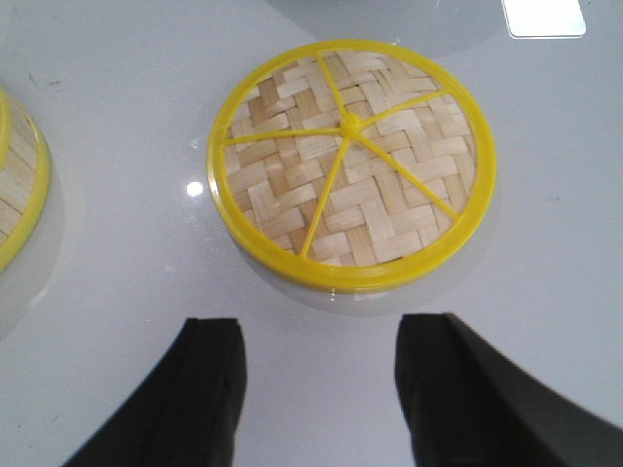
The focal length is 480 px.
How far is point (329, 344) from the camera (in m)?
0.324
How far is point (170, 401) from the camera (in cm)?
8.4
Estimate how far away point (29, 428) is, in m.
0.306
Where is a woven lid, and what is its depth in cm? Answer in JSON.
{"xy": [351, 165], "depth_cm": 34.2}
